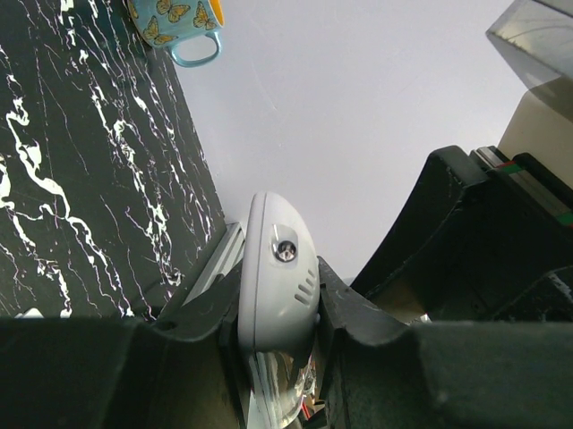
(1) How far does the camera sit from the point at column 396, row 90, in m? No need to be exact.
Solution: The point at column 396, row 90 lies at roughly 0.67 meters from the camera.
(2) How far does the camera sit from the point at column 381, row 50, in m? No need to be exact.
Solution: The point at column 381, row 50 lies at roughly 0.65 meters from the camera.
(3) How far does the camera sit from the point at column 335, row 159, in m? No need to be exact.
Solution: The point at column 335, row 159 lies at roughly 0.73 meters from the camera.
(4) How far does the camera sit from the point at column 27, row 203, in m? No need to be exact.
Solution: The point at column 27, row 203 lies at roughly 0.26 meters from the camera.
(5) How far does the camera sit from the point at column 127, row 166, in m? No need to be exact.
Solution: The point at column 127, row 166 lies at roughly 0.40 meters from the camera.
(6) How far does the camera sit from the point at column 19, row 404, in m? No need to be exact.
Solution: The point at column 19, row 404 lies at roughly 0.03 meters from the camera.
